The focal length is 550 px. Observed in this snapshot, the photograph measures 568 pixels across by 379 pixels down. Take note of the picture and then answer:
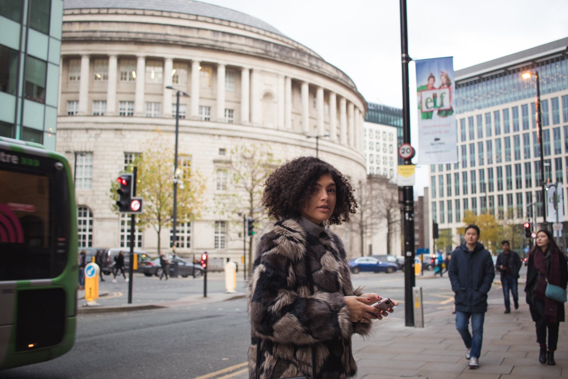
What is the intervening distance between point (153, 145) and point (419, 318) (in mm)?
42523

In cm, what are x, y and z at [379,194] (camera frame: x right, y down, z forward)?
(1159, 67, 6700)

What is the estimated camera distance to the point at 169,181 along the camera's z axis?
147 ft

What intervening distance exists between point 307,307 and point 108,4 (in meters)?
67.8

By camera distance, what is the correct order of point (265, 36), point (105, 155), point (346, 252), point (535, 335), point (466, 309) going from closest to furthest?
point (346, 252) < point (466, 309) < point (535, 335) < point (105, 155) < point (265, 36)

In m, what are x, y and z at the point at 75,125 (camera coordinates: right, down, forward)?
(-20.11, -6.20, 53.44)

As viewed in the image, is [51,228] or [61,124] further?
[61,124]

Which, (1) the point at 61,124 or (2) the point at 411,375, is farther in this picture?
(1) the point at 61,124

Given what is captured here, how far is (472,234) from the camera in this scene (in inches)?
306

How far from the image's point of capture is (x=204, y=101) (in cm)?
5797

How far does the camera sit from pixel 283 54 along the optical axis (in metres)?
62.1

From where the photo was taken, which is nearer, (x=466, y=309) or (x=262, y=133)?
(x=466, y=309)

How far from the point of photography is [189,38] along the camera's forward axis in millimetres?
56625

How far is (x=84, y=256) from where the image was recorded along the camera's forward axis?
26953 millimetres

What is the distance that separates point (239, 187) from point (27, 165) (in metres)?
46.4

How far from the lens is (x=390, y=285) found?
27.7 m

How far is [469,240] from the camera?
25.2 feet

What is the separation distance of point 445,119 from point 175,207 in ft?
94.2

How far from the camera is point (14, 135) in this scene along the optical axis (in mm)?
23938

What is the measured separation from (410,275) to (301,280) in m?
8.96

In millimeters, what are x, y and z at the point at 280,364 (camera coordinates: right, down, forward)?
(-18, 853, 2697)

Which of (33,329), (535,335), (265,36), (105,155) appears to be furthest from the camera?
(265,36)

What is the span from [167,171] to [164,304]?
1168 inches
